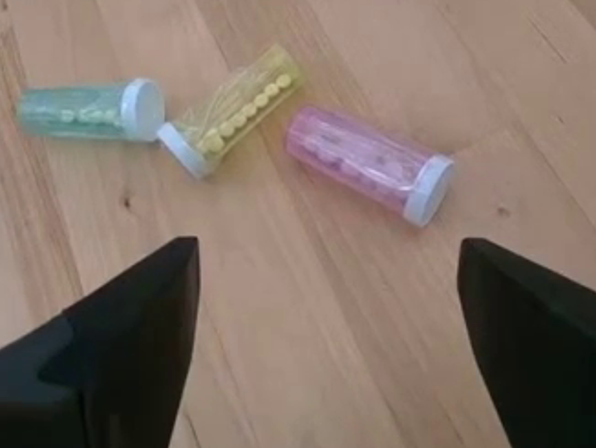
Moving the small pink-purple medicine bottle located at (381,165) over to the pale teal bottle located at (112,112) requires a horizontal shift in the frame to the left.
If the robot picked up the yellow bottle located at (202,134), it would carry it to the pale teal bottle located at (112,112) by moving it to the left in the frame.
